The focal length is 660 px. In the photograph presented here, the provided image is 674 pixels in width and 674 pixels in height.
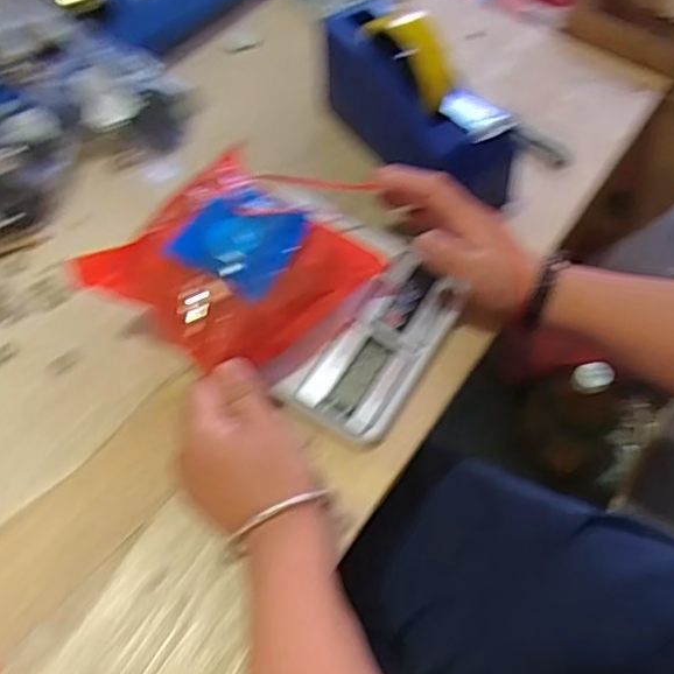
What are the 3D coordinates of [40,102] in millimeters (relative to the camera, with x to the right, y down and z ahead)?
(-242, -195, 565)

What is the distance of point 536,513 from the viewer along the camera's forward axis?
51.2cm

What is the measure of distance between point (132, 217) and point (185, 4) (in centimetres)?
22.4

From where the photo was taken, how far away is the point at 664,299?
42.9 cm

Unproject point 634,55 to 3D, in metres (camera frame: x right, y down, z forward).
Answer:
(0.306, -0.290, 0.636)

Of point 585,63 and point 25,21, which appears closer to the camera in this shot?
point 25,21

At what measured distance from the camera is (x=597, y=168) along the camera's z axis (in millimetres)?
594

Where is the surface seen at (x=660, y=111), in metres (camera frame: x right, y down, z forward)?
(0.333, -0.232, 0.638)

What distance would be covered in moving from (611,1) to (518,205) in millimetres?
475

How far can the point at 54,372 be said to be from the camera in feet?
1.649

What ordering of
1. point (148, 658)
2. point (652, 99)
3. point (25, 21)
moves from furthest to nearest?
point (652, 99)
point (25, 21)
point (148, 658)

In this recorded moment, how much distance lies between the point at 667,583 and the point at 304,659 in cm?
29.4

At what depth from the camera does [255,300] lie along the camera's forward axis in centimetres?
43.0

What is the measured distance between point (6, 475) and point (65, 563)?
2.96 inches

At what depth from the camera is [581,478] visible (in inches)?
33.34

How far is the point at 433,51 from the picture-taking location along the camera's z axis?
0.492 meters

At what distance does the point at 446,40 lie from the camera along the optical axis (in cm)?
67.4

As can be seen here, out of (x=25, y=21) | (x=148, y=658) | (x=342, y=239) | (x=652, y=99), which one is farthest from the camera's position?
(x=652, y=99)

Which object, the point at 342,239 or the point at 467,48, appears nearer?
the point at 342,239

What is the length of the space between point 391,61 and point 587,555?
0.409m

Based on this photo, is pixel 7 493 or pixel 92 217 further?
pixel 92 217

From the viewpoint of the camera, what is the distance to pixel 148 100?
1.944 feet

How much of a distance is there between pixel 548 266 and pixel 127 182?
0.363m
